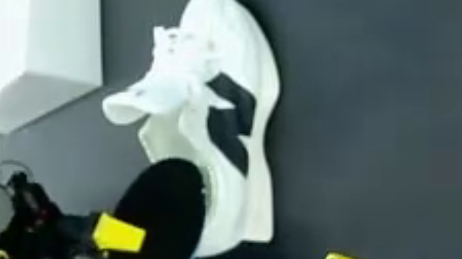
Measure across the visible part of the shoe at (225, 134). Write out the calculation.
Real size ≈ 22.6 cm
Edge pixels: (156, 29), (272, 206)
Size in the image = √((272 - 156)² + (206 - 29)²) = 212 px
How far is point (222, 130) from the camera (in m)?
0.414
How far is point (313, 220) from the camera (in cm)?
40.3
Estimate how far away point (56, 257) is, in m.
0.397
